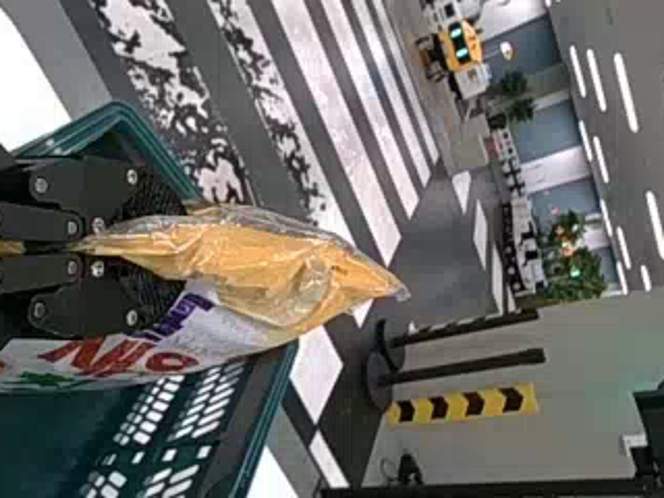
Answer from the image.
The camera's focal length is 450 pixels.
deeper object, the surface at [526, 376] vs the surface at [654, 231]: the surface at [654, 231]
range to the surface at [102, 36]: 5 ft
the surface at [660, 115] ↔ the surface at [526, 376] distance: 17 ft
